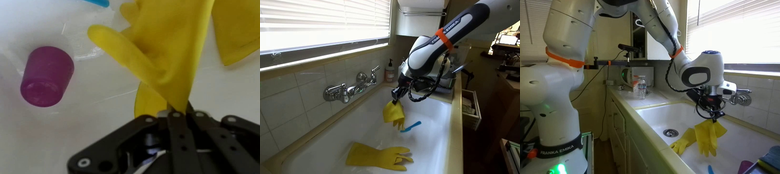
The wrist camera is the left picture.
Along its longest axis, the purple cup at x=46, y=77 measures one hundred two millimetres.
